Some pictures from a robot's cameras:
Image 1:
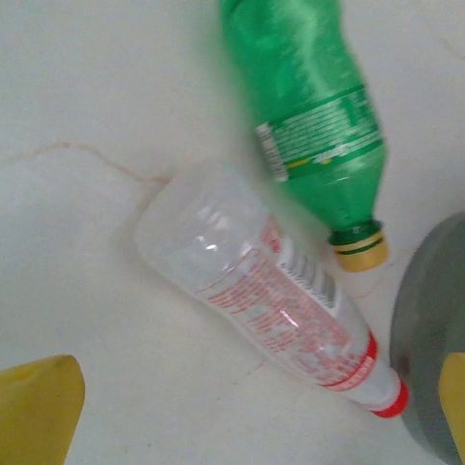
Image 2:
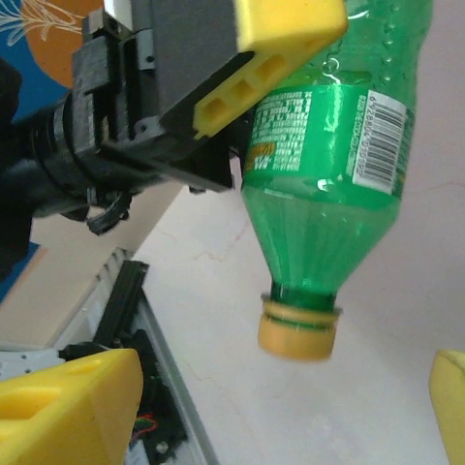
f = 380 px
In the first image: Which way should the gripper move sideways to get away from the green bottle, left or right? left
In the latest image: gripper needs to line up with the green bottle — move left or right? right
